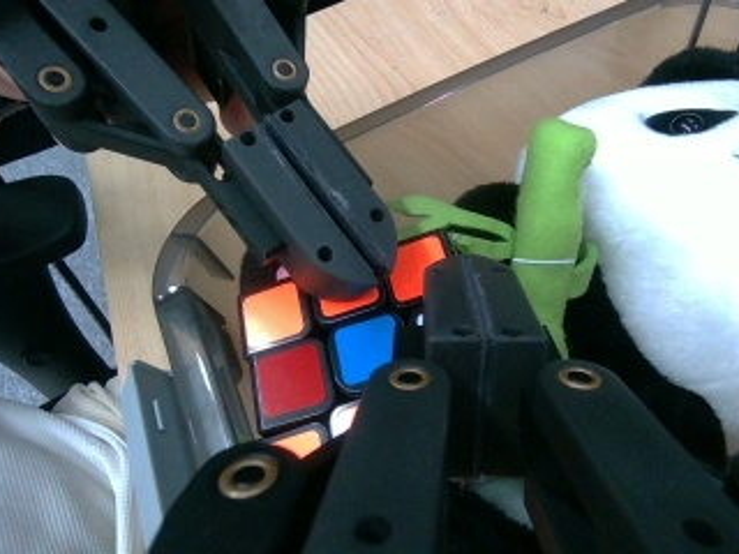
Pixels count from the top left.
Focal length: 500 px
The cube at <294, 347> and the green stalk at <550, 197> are 7.6cm apart.
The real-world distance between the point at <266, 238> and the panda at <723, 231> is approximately 11.7cm.
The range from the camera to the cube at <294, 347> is 11.0cm.
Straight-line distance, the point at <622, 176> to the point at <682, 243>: 2.7cm.
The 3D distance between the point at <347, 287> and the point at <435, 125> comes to 9.9cm.
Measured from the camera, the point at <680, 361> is 13.2cm away.
